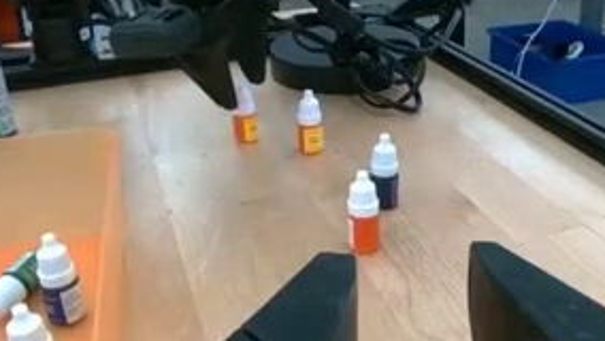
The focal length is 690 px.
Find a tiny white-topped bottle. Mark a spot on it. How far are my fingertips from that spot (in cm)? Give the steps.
Where the fingertips would meet: pixel (413, 268), depth ≈ 10.9 cm
Tiny white-topped bottle: pixel (67, 307), depth ≈ 34.5 cm
Ahead = object depth - fingertip depth = 34.5 - 10.9 = 23.6 cm
Right of the fingertips ≈ -15.2 cm
Down from the fingertips ≈ 6.0 cm
Total distance = √(ahead² + right² + down²) = √(23.6² + (-15.2)² + 6.0²) = 28.7 cm
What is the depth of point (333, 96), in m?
0.631
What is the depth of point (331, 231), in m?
0.421
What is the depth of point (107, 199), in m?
0.384
